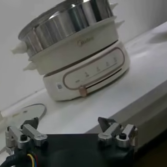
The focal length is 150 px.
Along the viewing direction, how far away is the steamer located at (68, 20) in inches? Answer: 13.6 inches
Which of the two, the surface at (145, 54) or the surface at (86, 27), is further from the camera? Answer: the surface at (145, 54)
At what distance from the camera does the surface at (158, 65) appear in inches? Answer: 15.0 inches
The surface at (114, 30) — depth in inches? Answer: 16.6 inches
From where this photo was taken, how far away is the surface at (42, 41) in inches? Answer: 14.6 inches
Quick one: depth of the surface at (83, 87) in inches? Answer: 14.6 inches
